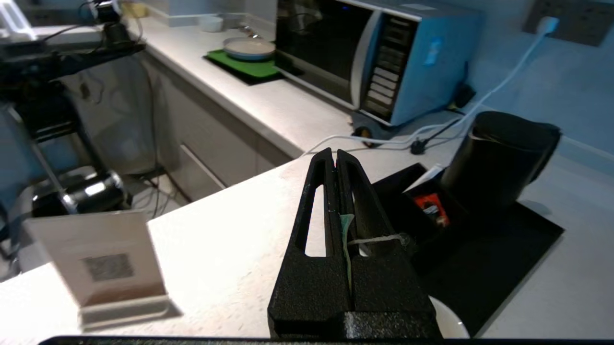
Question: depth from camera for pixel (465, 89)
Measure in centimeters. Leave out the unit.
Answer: 94.4

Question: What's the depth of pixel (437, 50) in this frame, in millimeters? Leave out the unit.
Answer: 753

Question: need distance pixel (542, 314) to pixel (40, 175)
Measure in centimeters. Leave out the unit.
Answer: 188.4

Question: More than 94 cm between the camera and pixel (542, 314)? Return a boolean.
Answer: false

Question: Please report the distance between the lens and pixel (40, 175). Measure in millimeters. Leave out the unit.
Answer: 1431

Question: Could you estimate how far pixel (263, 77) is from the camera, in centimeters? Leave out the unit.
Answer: 100.6

